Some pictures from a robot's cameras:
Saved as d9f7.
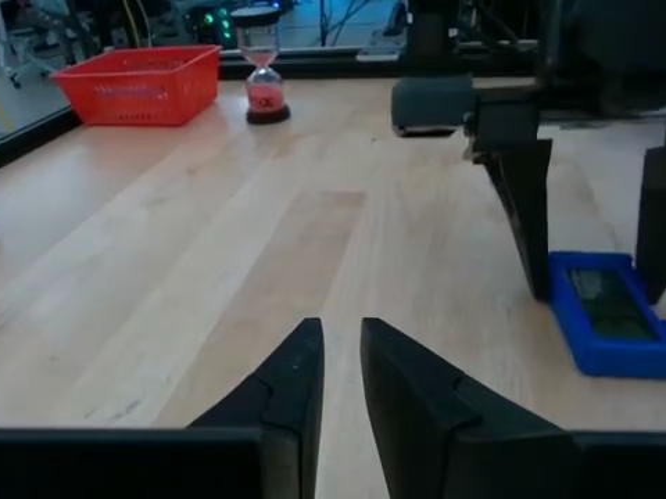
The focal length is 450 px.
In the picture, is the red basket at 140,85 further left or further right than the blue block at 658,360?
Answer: left
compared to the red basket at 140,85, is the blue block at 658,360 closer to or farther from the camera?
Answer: closer
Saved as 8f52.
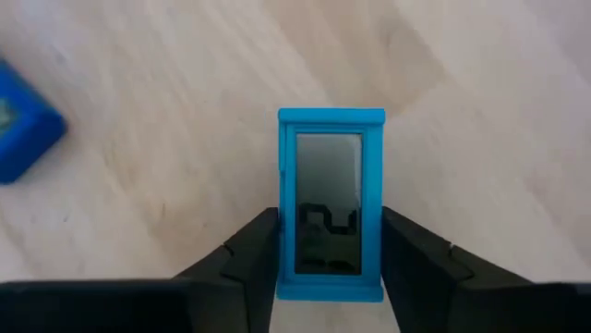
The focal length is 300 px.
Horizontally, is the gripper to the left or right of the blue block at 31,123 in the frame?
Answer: right
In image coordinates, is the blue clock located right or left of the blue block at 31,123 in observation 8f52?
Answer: right
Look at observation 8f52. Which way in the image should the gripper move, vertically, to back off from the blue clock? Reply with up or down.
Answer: down
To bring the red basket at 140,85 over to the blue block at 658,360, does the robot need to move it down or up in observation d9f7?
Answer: down
